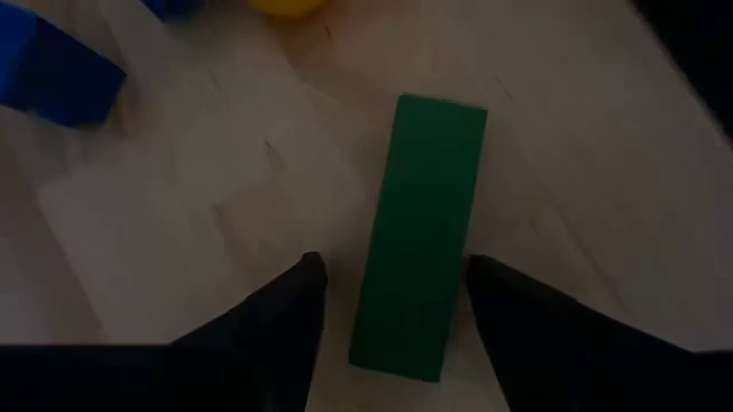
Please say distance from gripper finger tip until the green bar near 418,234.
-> 17mm
